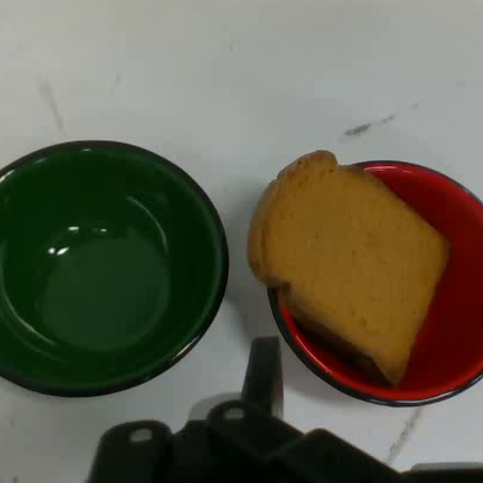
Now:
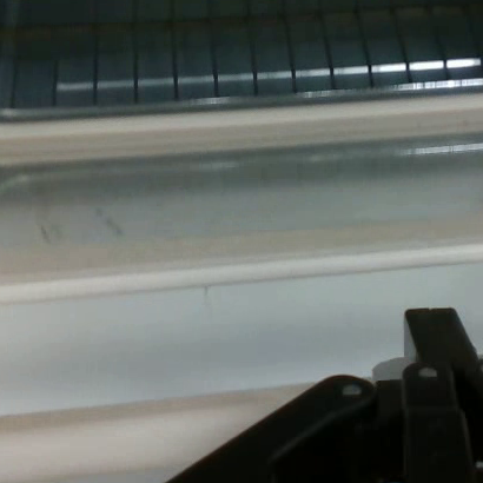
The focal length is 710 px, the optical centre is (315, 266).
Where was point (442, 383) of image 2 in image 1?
on the gripper
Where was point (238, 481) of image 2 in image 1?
on the gripper
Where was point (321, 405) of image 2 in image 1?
on the gripper
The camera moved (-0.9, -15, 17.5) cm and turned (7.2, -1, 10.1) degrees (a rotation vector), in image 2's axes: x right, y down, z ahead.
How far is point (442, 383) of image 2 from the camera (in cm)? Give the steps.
In image 1: it moves with the camera, so can't triangulate
Estimated depth ≈ 14.3 cm
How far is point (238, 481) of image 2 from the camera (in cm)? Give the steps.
In image 1: it moves with the camera, so can't triangulate
Estimated depth ≈ 11.5 cm
